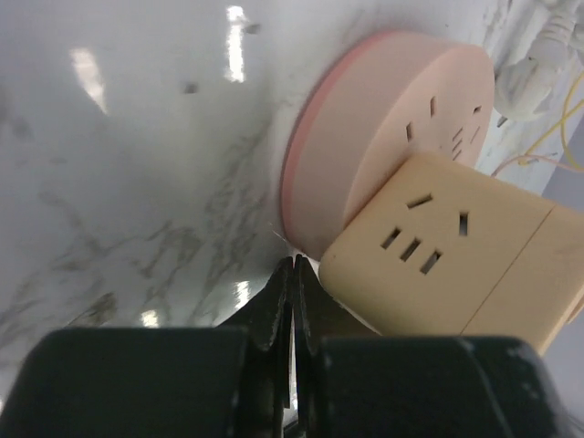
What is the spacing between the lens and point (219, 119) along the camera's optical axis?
3.83 inches

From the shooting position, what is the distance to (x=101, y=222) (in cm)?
8.7

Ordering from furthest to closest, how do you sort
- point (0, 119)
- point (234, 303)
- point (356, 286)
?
point (234, 303) → point (356, 286) → point (0, 119)

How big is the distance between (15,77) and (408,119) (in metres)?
0.099

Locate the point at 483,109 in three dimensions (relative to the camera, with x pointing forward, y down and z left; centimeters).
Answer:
(14.9, -4.7, -7.8)

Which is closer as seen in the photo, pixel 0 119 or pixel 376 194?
pixel 0 119

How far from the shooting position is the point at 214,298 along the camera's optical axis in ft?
0.427

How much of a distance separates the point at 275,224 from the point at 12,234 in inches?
3.12

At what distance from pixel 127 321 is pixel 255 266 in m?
0.048

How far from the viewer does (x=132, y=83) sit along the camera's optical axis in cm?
7.8

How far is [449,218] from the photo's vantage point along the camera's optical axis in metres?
0.111

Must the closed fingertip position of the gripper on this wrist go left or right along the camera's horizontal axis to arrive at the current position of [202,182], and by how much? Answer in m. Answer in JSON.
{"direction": "left", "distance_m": 0.026}

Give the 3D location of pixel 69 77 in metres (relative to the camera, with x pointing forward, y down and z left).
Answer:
(0.069, -0.028, 0.045)

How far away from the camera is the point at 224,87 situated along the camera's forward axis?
0.094 m

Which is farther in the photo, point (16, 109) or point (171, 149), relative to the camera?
point (171, 149)

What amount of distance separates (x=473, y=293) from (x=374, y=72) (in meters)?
0.072

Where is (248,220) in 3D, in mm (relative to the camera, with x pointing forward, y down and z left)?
(123, 0, 17)

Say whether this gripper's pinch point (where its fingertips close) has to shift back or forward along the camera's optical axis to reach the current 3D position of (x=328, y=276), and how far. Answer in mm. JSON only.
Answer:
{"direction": "back", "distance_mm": 35}

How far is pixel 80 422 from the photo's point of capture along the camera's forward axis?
2.9cm

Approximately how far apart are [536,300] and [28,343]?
132 mm

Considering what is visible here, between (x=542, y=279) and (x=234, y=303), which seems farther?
(x=234, y=303)

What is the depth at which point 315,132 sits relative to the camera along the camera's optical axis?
0.115 meters

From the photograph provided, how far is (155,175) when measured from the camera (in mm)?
92

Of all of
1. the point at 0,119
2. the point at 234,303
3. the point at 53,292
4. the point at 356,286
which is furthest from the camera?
the point at 234,303

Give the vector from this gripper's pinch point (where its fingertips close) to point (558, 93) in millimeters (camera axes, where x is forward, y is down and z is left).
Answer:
(191, -141, -253)

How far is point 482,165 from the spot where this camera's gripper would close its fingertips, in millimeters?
204
